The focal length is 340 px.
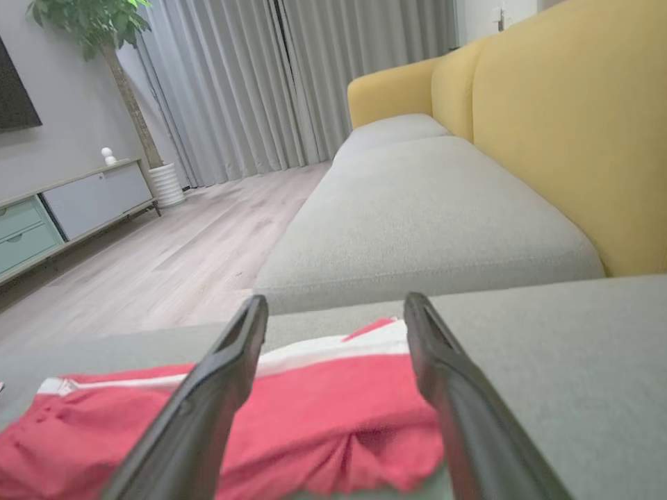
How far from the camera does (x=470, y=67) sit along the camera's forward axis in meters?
1.392

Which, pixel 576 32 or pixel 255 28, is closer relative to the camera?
pixel 576 32

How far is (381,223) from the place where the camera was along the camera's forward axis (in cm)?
63.2

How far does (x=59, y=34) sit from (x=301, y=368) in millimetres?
3607

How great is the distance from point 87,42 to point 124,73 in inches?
12.58

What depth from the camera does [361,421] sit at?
0.660 feet

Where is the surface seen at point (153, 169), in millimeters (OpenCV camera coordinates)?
(-1605, -720, 3102)

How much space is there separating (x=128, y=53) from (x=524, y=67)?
12.186ft

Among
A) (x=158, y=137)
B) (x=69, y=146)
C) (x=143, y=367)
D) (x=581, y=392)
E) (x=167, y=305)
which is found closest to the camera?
(x=581, y=392)

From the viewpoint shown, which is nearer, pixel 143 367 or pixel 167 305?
pixel 143 367

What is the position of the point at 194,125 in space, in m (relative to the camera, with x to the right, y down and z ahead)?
(-1.465, -1.313, 3.710)

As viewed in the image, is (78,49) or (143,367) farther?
(78,49)

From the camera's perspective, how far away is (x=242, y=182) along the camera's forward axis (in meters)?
3.584

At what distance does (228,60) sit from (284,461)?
153.75 inches

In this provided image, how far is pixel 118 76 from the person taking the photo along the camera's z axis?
116.30 inches

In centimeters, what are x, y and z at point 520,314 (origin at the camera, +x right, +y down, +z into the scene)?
(17.4, 6.1, 31.4)

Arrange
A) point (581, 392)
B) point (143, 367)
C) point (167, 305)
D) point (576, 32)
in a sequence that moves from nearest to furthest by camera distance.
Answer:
point (581, 392) < point (143, 367) < point (576, 32) < point (167, 305)

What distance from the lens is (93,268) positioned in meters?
2.034

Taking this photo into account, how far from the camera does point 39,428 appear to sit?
209 millimetres

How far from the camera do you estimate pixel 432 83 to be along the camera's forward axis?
7.851 ft

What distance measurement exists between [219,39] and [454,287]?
3739mm

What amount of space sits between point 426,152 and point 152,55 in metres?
3.550

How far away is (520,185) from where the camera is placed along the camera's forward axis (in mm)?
718
